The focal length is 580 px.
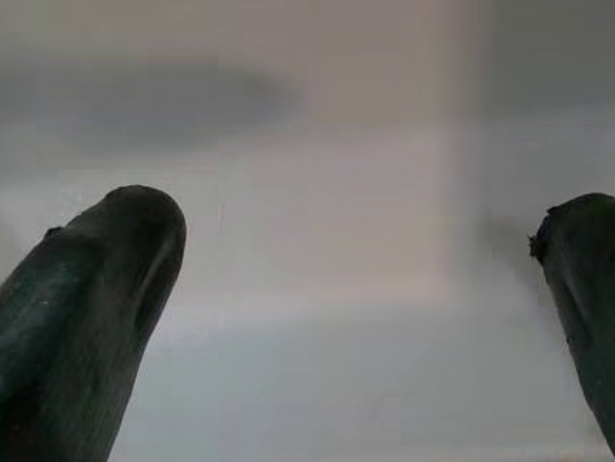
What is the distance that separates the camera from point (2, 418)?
5.4 centimetres

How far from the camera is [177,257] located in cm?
9.6

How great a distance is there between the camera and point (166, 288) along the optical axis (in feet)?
0.304

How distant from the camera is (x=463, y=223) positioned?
180mm

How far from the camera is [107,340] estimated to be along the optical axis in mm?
70

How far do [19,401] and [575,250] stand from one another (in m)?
0.076

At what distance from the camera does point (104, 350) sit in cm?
6.9

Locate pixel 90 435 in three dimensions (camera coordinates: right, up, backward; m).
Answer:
(-0.025, -0.024, -0.068)

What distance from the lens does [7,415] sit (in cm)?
5.4

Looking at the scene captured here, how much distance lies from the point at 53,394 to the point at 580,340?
0.072 metres

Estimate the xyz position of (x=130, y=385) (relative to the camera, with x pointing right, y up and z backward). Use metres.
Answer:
(-0.024, -0.021, -0.081)

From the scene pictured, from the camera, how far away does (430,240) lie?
184 millimetres

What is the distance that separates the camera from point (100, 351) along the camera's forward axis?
68 millimetres

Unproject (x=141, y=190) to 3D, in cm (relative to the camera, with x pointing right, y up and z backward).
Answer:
(-2.8, 0.7, -9.6)
